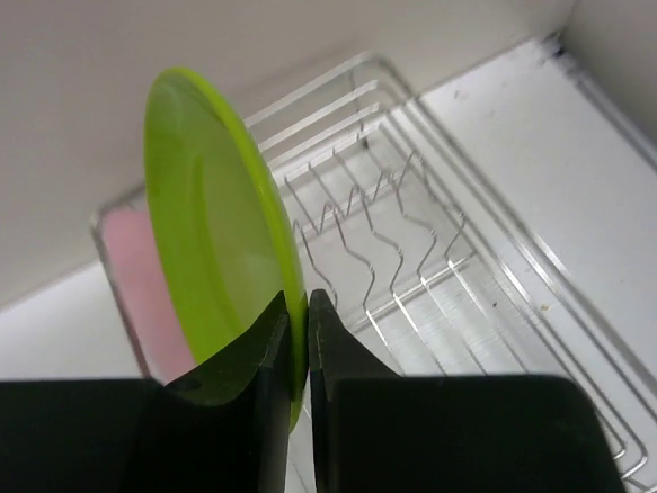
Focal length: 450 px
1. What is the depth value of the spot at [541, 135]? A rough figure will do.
46 cm.
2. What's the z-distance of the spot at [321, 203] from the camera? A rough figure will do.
Somewhere near 48 cm.
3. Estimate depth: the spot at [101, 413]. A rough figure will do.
Looks like 3 cm.
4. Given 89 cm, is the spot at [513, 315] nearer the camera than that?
Yes
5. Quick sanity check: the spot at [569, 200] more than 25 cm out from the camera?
Yes
